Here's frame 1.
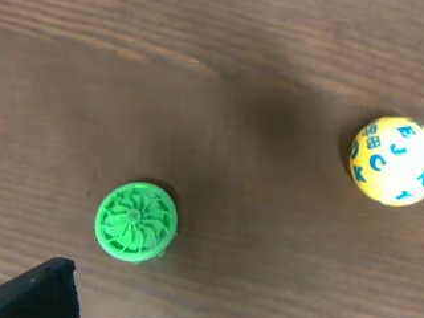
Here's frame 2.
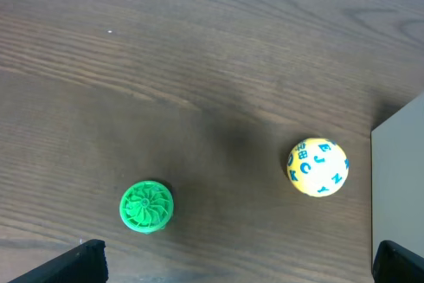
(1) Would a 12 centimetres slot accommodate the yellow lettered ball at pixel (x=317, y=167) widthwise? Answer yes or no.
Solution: yes
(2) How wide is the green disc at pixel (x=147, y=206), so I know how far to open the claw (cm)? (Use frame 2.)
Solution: 5.2
